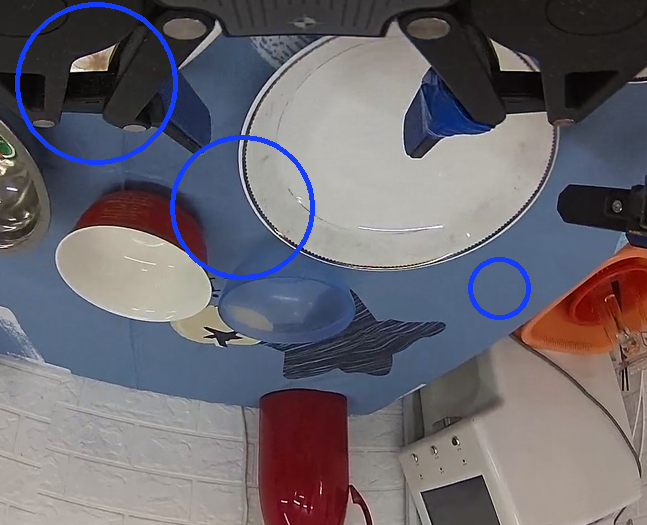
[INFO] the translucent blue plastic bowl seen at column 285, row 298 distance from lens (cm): 36.2
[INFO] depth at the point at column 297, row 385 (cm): 56.5
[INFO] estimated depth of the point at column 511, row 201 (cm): 24.3
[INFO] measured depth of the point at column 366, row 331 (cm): 43.1
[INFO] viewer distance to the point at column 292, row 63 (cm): 16.3
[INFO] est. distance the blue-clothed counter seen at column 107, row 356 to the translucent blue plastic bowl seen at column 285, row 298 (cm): 29.8
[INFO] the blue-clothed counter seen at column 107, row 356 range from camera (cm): 48.9
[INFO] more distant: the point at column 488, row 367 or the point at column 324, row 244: point at column 488, row 367
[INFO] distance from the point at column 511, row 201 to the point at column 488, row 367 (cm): 45.8
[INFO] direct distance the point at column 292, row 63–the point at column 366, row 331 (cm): 31.6
